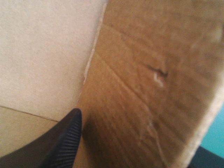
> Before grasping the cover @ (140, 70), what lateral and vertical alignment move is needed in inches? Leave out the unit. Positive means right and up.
+0, +2
